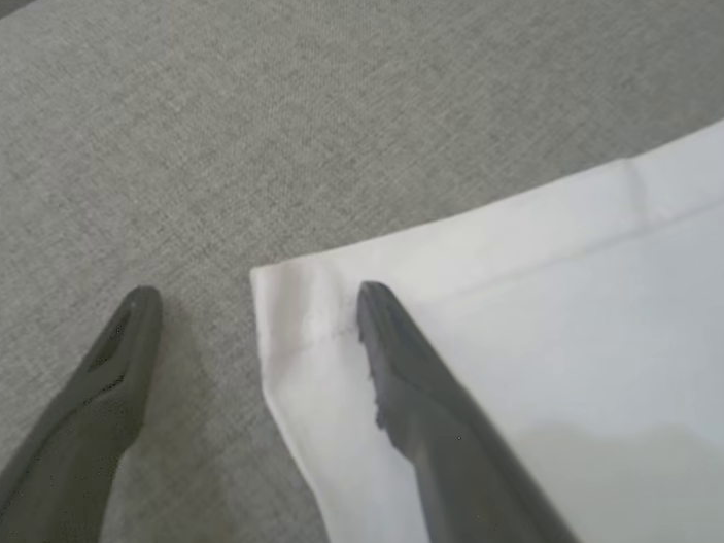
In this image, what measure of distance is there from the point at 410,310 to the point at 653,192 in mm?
64

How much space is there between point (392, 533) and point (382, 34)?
0.117 metres

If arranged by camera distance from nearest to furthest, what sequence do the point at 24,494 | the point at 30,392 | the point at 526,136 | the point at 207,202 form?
the point at 24,494 < the point at 30,392 < the point at 207,202 < the point at 526,136

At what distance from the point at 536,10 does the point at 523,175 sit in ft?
0.180

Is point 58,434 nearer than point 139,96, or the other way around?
point 58,434

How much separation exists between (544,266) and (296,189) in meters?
0.055

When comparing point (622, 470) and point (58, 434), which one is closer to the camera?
point (58, 434)

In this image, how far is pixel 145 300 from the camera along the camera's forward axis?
0.294ft

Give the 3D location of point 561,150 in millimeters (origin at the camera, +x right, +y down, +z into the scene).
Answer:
(46, -29, 129)

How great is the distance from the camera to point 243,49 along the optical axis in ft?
0.416

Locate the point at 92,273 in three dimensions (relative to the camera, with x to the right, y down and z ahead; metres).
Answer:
(-0.056, 0.001, 0.097)

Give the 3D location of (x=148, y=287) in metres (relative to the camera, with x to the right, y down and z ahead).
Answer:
(-0.041, 0.003, 0.093)

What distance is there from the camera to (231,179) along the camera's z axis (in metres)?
0.111

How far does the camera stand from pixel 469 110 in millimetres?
129

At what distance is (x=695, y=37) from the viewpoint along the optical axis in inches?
5.95

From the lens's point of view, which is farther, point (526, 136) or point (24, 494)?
point (526, 136)

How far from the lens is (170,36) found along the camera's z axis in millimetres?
127

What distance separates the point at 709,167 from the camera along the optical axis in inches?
5.22

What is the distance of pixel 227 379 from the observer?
0.313ft

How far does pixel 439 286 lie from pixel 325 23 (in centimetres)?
7.8

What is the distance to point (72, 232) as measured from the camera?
0.100 m

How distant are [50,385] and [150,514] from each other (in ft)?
0.102

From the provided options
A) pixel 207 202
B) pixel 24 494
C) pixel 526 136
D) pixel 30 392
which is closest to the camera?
pixel 24 494
